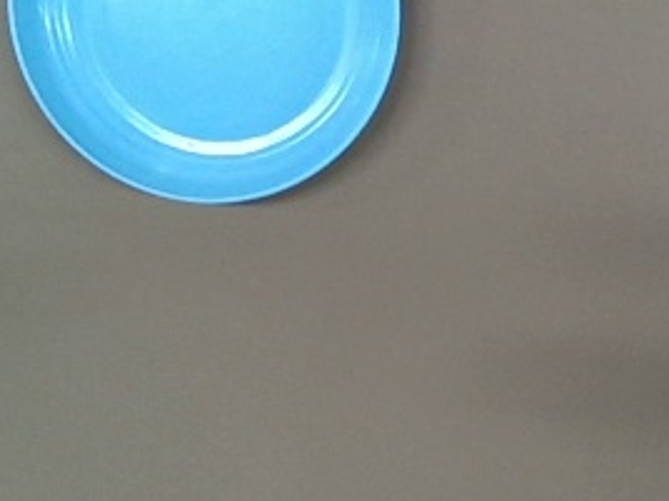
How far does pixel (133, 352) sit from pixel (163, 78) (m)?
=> About 0.159 m apart.
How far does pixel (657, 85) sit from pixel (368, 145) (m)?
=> About 0.160 m apart.
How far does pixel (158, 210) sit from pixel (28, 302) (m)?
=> About 0.094 m apart.
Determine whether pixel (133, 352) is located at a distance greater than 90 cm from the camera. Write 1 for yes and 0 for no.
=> 0
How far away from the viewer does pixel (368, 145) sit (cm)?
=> 52.6 cm or so.
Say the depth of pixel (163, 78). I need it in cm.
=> Roughly 52.3 cm from the viewpoint.
